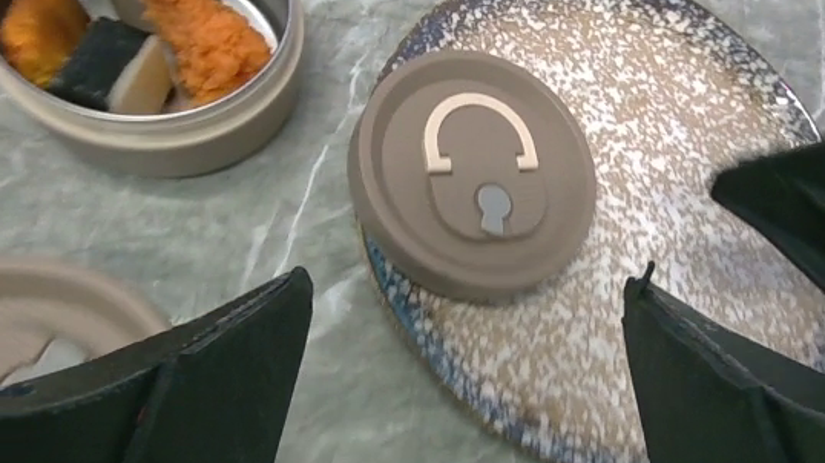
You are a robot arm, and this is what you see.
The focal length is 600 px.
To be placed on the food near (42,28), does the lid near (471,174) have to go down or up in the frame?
Up.
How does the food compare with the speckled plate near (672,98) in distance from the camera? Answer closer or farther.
Closer.
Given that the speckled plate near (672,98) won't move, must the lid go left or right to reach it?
Right.
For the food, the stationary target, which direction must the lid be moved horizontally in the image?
Left.
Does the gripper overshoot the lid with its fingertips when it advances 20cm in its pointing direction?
Yep.
